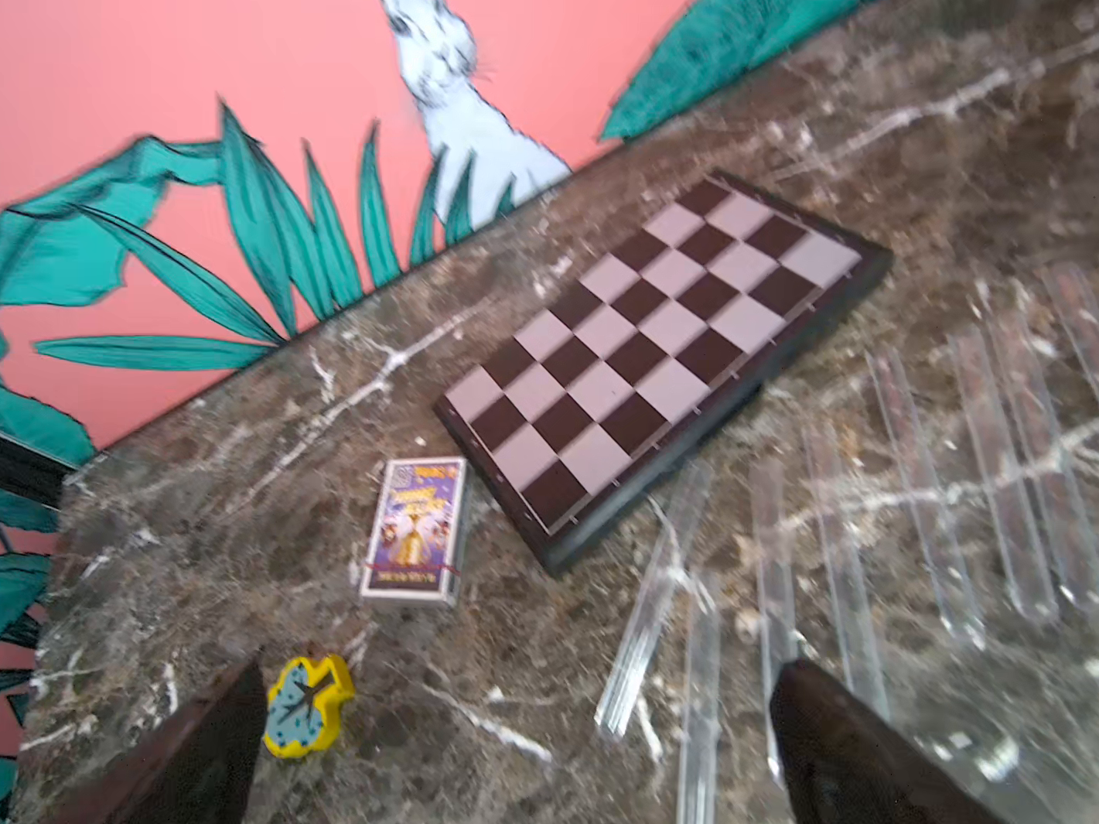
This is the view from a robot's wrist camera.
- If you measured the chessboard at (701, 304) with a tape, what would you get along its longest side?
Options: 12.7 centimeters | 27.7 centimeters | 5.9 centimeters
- 27.7 centimeters
